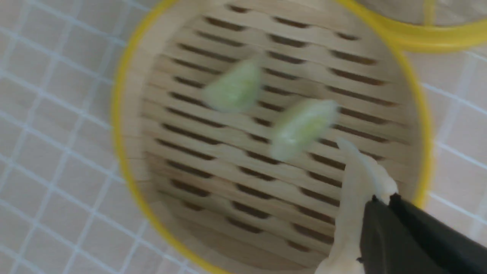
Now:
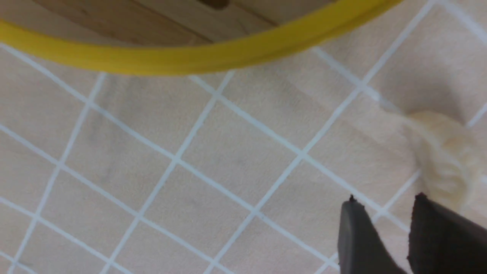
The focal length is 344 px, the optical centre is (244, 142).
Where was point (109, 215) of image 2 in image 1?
out of view
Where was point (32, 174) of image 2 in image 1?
out of view
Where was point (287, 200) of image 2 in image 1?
out of view
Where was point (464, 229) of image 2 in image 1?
on the gripper
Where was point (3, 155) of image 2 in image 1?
out of view
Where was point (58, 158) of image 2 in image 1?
out of view
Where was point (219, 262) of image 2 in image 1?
out of view
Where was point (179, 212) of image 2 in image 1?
out of view
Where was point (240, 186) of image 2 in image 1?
out of view
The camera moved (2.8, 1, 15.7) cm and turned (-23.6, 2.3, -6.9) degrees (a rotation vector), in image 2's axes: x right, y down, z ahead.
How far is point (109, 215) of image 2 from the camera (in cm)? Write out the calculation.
Same point in image 1: out of view, so can't triangulate
Depth by eye ~ 18.9 cm
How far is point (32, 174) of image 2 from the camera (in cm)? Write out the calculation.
Same point in image 1: out of view, so can't triangulate
Depth by eye ~ 18.6 cm
